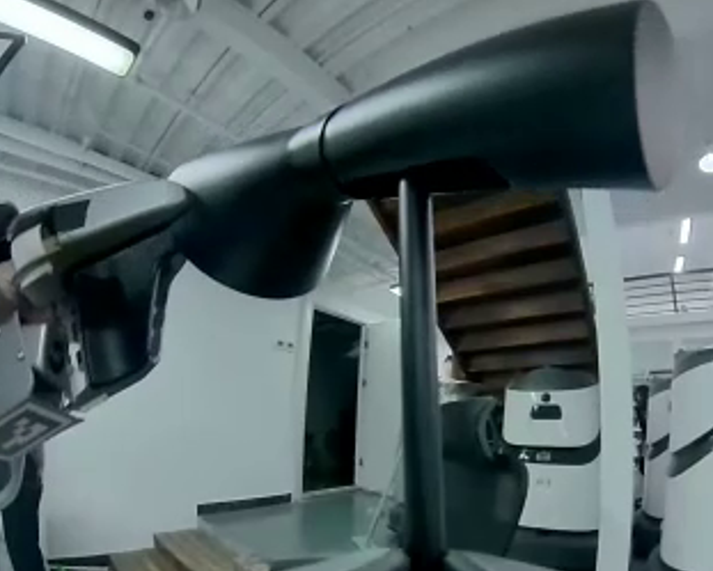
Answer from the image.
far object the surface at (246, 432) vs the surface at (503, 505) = surface at (246, 432)
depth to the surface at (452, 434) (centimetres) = 69
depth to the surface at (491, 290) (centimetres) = 246
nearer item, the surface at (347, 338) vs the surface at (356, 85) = surface at (356, 85)
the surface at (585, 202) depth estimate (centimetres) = 106
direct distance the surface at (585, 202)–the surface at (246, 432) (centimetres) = 304
